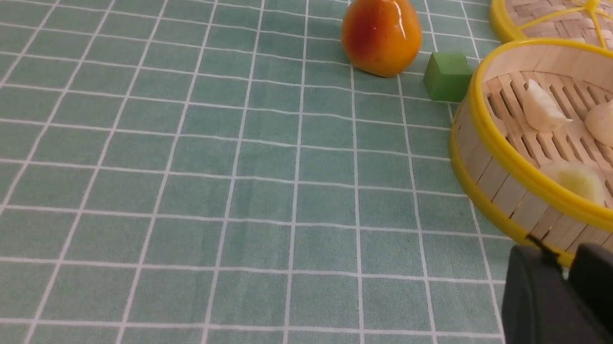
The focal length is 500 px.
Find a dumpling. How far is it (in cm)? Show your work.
Pixel: (546, 117)
Edges: (527, 120), (552, 98)
Size in pixels = √((552 − 527)² + (120 − 98)²) = 33 px
Real size ≈ 2.9 cm
Distance = focal length × real size ÷ size in pixels = 500 × 2.9 ÷ 33 = 43.9 cm
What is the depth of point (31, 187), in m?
0.352
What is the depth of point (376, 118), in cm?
46.2
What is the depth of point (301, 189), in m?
0.391
